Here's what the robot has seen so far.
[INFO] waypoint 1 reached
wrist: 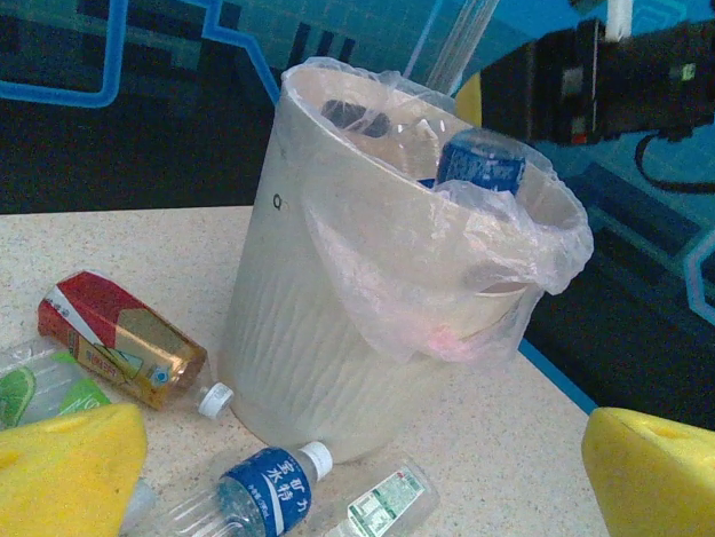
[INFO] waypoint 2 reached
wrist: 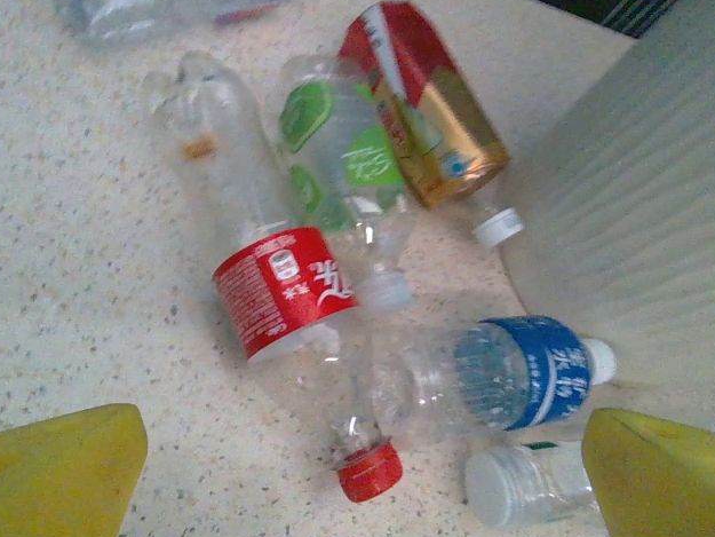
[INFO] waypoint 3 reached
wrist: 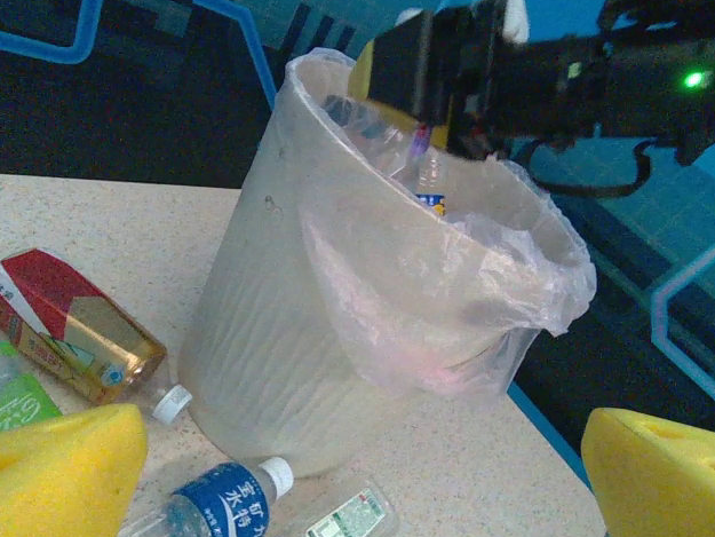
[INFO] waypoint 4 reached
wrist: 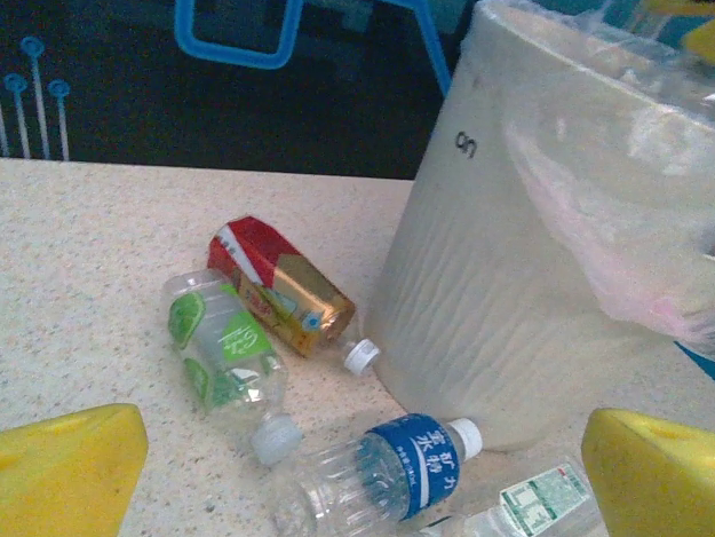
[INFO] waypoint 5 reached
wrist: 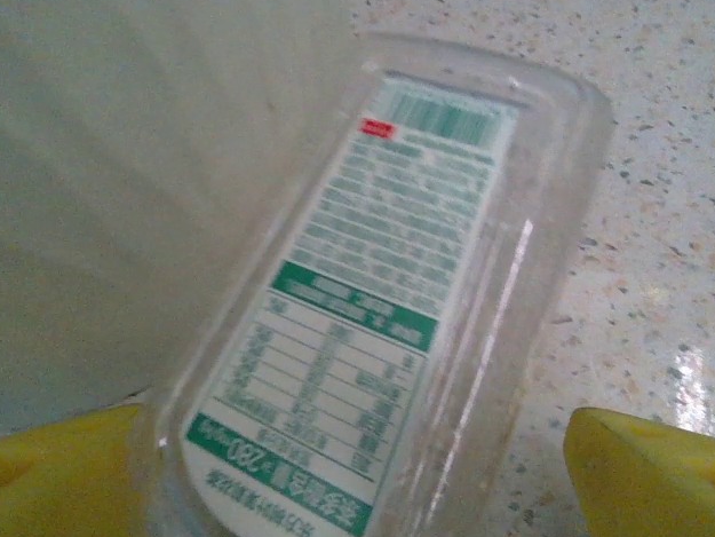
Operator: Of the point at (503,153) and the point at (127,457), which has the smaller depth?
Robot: The point at (127,457).
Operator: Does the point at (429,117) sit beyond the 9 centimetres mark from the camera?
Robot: Yep.
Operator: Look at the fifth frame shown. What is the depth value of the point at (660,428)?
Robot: 7.9 centimetres.
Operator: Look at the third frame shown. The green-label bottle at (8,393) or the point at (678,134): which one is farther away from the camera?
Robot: The green-label bottle at (8,393).
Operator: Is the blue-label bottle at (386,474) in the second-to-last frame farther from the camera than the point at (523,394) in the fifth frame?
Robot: Yep.
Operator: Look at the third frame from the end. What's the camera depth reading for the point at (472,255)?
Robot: 22.9 centimetres.
